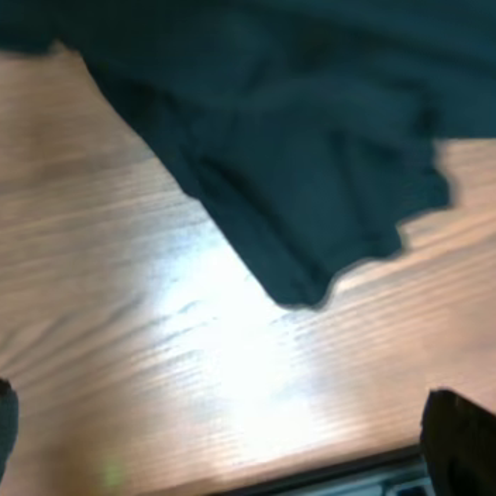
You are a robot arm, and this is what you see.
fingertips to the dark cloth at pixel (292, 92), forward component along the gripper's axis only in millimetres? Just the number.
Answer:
171
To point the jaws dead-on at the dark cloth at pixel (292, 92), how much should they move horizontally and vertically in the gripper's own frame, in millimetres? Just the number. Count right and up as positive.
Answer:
36, 39
